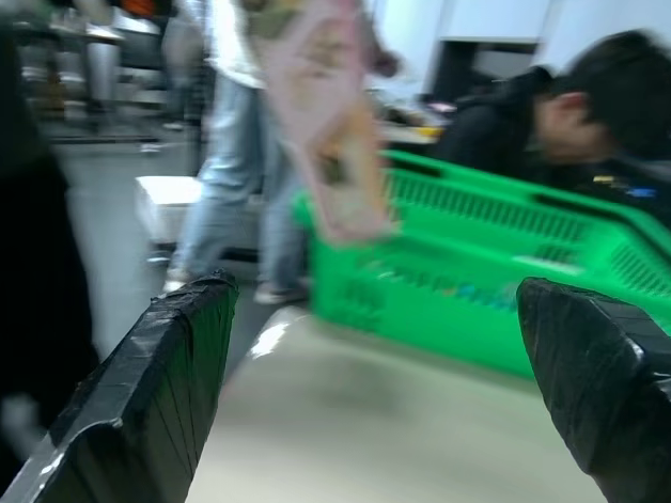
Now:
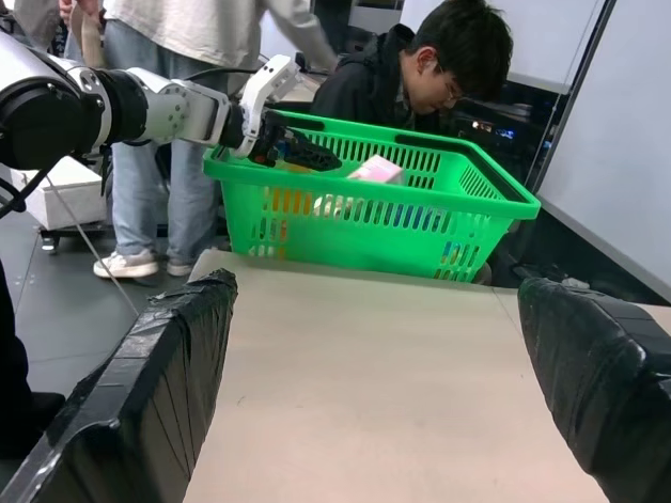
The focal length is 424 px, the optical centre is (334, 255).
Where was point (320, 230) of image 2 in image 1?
[419, 303]
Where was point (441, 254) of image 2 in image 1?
hidden
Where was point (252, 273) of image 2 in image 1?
[327, 346]
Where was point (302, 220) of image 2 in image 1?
[400, 289]
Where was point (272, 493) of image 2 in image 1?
out of view
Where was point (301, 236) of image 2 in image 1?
[396, 308]
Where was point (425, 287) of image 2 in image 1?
hidden
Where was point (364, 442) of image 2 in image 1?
out of view
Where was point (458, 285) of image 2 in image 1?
hidden
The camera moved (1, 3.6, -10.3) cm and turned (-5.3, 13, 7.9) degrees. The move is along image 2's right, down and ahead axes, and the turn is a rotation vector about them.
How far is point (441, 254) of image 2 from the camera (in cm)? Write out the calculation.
In image 1: hidden, so can't triangulate
Depth ≈ 55.4 cm
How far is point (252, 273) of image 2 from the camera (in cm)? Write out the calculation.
In image 1: (327, 346)
Lens distortion: small
With the camera's turn undone = (327, 346) rotated by (5.3, -13, -7.9) degrees = (240, 314)
Shift in y = 314 − 273 = 41 px
Pixels from centre = 314 − 255 = 59 px
Depth = (focal length × move down − pixels from centre × move ahead) ÷ shift = (424 × 3.6 − 59 × (-10.3)) ÷ 41 = (1526.4 − (-607.7)) ÷ 41 = 2134.1 ÷ 41 = 52.1 cm
